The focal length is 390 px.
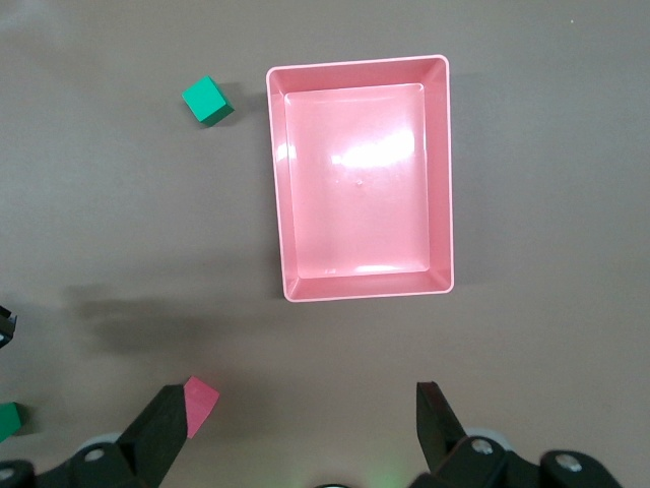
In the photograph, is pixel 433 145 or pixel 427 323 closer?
pixel 433 145

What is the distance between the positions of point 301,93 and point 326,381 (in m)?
0.480

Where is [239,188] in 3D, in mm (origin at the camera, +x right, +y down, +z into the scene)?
(-142, -92, 632)

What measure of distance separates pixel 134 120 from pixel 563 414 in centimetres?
87.2

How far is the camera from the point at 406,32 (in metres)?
0.588

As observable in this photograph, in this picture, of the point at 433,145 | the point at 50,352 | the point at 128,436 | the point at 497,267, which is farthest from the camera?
the point at 50,352

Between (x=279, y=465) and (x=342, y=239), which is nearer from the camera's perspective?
(x=342, y=239)

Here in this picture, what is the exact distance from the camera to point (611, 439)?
2.247ft

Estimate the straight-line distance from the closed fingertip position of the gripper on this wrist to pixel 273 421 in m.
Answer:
0.596

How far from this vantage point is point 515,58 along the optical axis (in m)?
0.590

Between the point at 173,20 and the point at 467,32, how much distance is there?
1.465 feet

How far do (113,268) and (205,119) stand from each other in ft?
0.984

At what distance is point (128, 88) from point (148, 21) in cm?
10.5

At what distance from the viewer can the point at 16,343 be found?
683 millimetres

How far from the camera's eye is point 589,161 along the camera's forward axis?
2.004 feet

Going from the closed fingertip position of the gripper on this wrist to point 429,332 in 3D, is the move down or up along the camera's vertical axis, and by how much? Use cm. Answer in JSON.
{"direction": "down", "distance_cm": 8.8}

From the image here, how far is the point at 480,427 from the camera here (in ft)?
2.258

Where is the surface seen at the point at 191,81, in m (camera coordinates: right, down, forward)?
(-0.212, -0.254, 0.607)

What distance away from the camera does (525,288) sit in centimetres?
64.6

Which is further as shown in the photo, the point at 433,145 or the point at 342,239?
the point at 342,239

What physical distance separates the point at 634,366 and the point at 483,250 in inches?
13.13

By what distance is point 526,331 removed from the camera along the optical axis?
65.8 centimetres

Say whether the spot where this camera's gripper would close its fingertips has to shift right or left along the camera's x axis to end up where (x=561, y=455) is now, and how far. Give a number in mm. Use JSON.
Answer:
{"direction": "right", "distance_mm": 70}

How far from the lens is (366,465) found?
70.6 cm

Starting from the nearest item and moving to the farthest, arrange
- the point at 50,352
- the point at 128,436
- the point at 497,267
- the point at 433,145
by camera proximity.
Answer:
the point at 128,436 < the point at 433,145 < the point at 497,267 < the point at 50,352

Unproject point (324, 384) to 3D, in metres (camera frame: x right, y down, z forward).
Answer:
(-0.005, 0.242, 0.683)

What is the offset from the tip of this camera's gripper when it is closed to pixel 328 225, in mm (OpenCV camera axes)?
(12, -93, 476)
